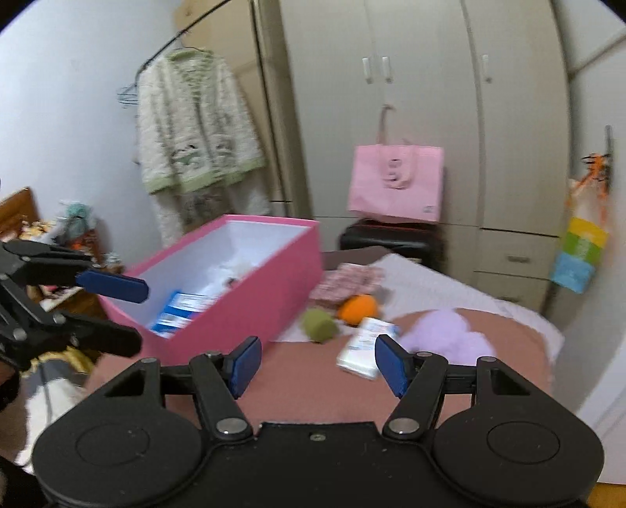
Pixel (x=98, y=374) appears at a camera distance of 33.9 cm.
The range from the camera to the fuzzy cardigan at (x=196, y=121) is 101.2 cm.
Judging by eye, pixel (x=247, y=324) is 32.5 cm from the camera.
Pixel (x=233, y=201) has a depth from the camera of 139.0 cm.
The z-distance from the camera to pixel (x=407, y=248) is 90.0 cm.
